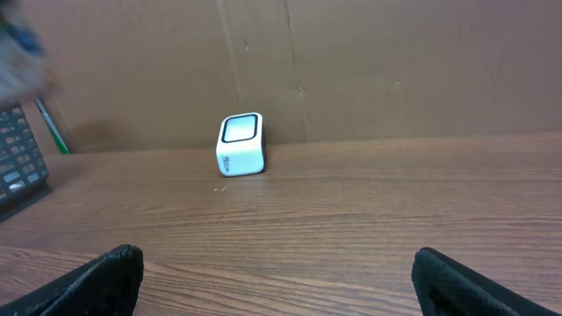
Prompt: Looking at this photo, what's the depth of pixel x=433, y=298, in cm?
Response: Pixel x=433, y=298 lies at roughly 8.3 centimetres from the camera.

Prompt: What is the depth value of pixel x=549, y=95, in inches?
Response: Pixel x=549, y=95 has a depth from the camera of 18.8 inches.

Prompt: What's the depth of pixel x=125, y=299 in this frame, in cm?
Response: Pixel x=125, y=299 appears at a camera distance of 8.6 centimetres.

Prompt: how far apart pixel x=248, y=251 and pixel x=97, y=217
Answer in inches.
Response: The actual distance between pixel x=248, y=251 and pixel x=97, y=217 is close to 12.8 inches.

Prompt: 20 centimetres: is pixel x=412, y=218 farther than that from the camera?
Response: Yes.

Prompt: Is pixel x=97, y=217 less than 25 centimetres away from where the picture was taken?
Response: No.

